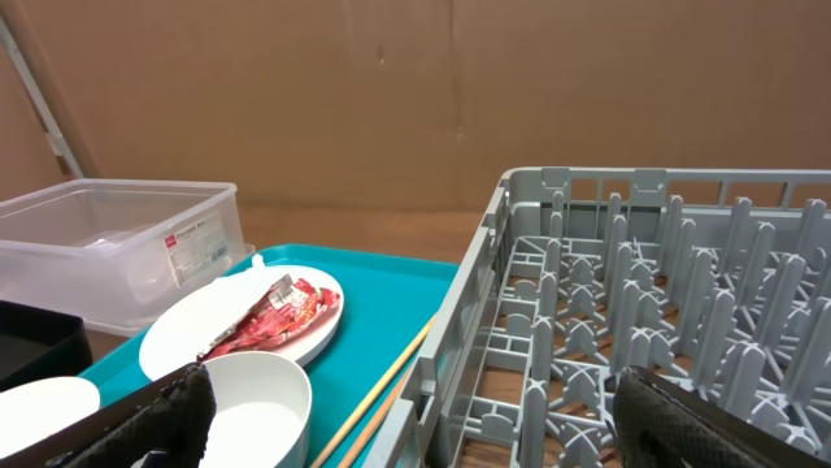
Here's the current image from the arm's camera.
Which lateral direction should the end effector move to get clear of the bowl seen at (x=257, y=436)? Return JSON. -> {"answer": "right"}
Answer left or right: which side of the hand is the chopstick seen at (x=379, y=388) on in the photo? Return JSON. -> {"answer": "left"}
